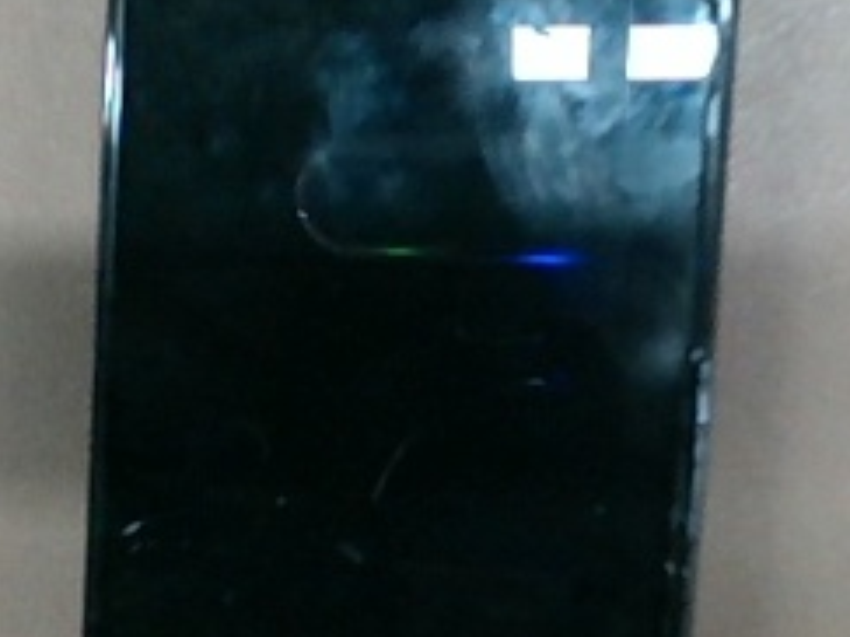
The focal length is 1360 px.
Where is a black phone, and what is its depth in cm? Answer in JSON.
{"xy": [418, 183], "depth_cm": 13.9}
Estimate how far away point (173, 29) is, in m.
0.14
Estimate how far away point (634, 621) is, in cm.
14.1
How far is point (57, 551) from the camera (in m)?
0.17
